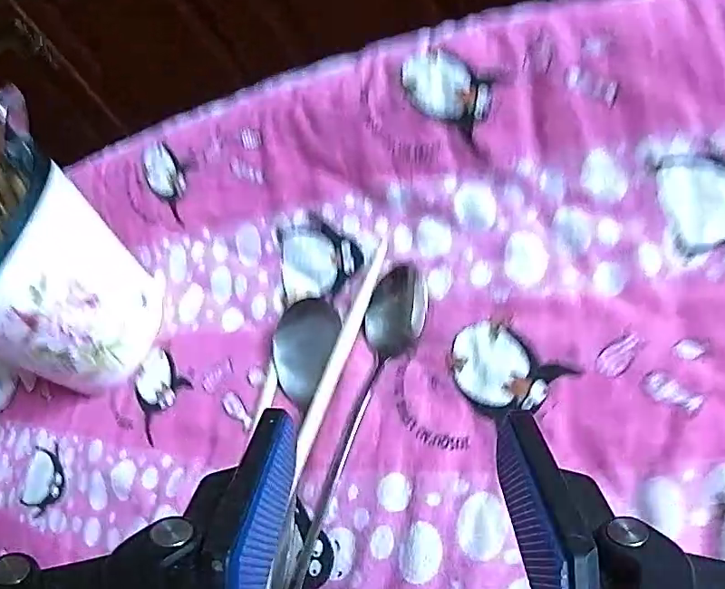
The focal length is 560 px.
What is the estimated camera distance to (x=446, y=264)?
24.9 centimetres

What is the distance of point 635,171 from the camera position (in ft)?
0.703

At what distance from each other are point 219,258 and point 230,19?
0.751 m

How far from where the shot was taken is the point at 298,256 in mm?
294

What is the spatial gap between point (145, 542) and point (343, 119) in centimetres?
24.1

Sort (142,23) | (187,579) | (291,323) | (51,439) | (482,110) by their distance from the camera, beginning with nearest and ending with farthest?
(187,579) → (482,110) → (291,323) → (51,439) → (142,23)

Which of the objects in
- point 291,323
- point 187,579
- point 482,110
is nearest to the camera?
point 187,579

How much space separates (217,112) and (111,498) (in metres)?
0.234

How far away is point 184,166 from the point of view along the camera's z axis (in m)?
0.333

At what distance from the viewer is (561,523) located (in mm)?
82

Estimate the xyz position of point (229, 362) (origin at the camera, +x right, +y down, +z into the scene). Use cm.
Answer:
(-6.8, 3.5, 28.2)

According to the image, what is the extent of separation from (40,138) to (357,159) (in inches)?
48.53

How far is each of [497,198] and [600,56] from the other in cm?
8.3

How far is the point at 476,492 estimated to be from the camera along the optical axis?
18.9 cm

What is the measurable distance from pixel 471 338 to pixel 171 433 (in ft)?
0.527

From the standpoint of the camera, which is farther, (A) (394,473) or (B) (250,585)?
(A) (394,473)

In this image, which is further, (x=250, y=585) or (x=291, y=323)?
(x=291, y=323)

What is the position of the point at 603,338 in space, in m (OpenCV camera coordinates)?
(0.091, 0.017, 0.198)

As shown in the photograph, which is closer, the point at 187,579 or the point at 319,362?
the point at 187,579

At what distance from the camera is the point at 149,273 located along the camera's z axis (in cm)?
35.8

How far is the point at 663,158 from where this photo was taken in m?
0.208

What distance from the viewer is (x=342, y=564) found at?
0.196m

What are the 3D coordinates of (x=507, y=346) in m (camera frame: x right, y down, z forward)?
(0.057, 0.021, 0.215)
